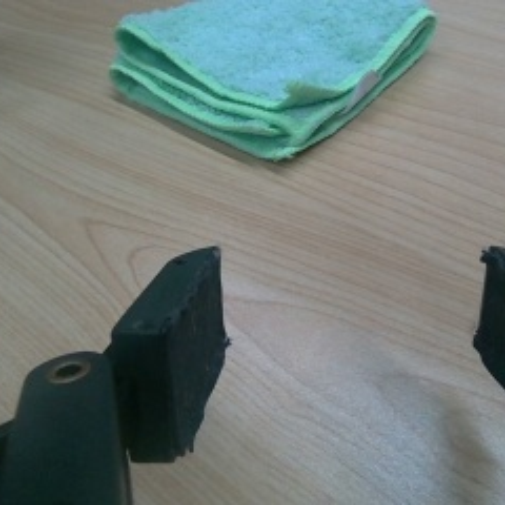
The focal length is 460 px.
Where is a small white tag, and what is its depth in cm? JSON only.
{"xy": [371, 78], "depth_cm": 20.7}
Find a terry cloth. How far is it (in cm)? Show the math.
Location: (261, 70)
Edges: (114, 79), (392, 79)
Apparent size = 392 − 114 = 278 px
Actual size ≈ 14.1 cm
Depth = focal length × actual size / apparent size = 460 × 14.1 / 278 = 23.3 cm
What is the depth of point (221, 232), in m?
0.170
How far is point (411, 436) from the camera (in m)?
0.117
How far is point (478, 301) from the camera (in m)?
0.142
